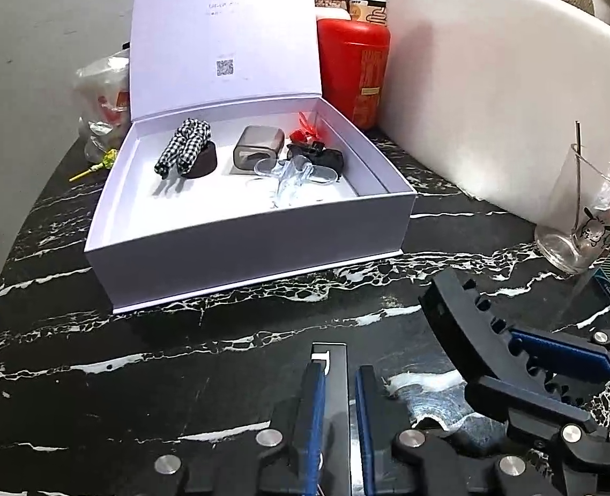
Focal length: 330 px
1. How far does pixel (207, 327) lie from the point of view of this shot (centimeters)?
Somewhere near 20.3 centimeters.
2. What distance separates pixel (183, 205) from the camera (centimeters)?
I'd say 29.2 centimeters.
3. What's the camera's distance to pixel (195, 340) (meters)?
0.195 meters, roughly.
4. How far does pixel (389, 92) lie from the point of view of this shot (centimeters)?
40.2 centimeters from the camera.
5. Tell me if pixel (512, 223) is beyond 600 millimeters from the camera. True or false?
False.
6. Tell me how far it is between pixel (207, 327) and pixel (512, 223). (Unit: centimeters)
roughly 31.4 centimeters
